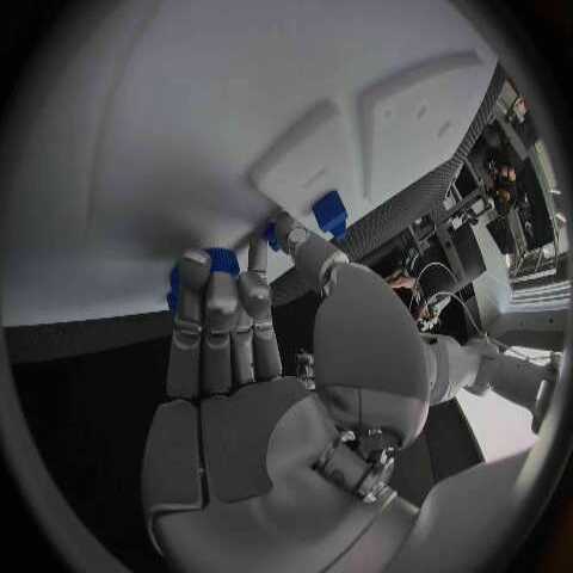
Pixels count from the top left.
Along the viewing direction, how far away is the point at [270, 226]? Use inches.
About 4.9 inches.
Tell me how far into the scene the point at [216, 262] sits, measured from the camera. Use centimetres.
About 11.3 centimetres.
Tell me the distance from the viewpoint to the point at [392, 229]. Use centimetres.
About 38.4 centimetres.
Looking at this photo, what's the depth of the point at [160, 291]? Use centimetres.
About 12.5 centimetres.
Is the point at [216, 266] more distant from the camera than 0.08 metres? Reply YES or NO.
YES.
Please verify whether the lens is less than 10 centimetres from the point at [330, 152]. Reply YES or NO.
YES.
